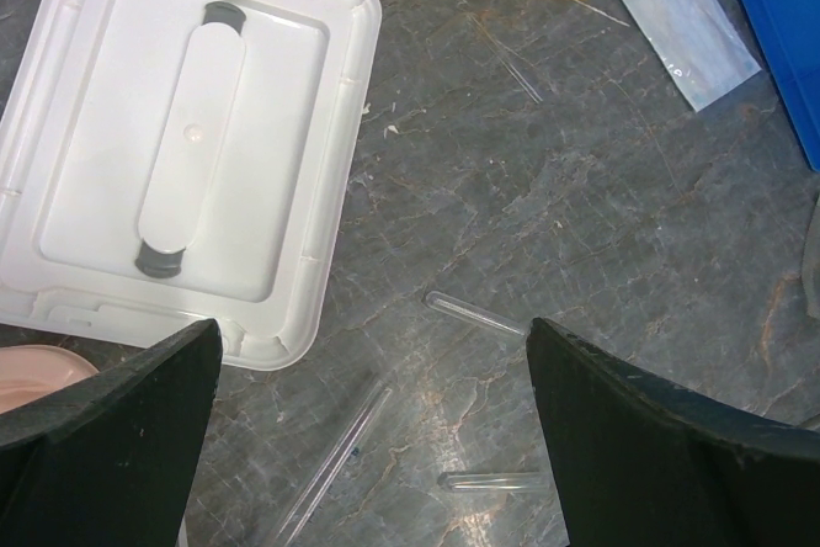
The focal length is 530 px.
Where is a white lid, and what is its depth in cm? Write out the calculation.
Location: (177, 136)
Opposite edges: (6, 111), (344, 182)
Size in pixels = sqrt((344 - 6)**2 + (182 - 111)**2) = 345 px
Real size ~ 22.1 cm
Distance = focal length * real size / size in pixels = 530 * 22.1 / 345 = 34.0 cm
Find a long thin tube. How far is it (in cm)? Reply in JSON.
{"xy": [323, 477], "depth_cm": 35.2}
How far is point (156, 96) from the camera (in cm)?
36.2
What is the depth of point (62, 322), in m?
0.326
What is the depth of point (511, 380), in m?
0.390
